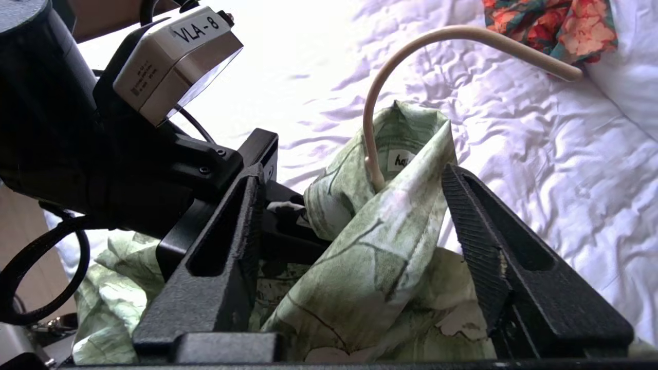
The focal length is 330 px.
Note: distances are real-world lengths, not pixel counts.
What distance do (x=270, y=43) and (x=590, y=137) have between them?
673 millimetres

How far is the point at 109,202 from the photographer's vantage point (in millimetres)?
189

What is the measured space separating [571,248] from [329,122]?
1.552 feet

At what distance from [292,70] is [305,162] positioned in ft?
0.653

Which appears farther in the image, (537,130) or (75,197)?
(537,130)

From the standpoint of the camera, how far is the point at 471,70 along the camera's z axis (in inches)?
27.93

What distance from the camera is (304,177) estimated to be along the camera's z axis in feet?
1.855

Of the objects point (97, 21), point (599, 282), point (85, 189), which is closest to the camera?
point (85, 189)

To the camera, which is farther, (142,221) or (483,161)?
(483,161)

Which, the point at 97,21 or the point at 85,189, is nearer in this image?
the point at 85,189

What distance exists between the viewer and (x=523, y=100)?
68.9cm

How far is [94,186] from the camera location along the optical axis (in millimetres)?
187

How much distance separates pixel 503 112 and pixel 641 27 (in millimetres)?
296

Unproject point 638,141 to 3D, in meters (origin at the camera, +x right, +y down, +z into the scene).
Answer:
(0.633, -0.092, 0.677)

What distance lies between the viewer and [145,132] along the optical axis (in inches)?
7.06

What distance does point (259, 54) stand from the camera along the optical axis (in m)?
0.649

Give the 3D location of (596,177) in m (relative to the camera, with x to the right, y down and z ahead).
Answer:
(0.508, -0.016, 0.629)

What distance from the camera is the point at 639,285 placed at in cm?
54.6

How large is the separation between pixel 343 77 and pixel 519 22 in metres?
0.401

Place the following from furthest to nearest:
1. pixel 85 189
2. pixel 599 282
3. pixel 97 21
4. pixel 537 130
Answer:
1. pixel 97 21
2. pixel 537 130
3. pixel 599 282
4. pixel 85 189

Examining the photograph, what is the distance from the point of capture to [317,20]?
2.300 ft

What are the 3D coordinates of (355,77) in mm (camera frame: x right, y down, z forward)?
(51, -214, 658)

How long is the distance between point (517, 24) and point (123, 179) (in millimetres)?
804
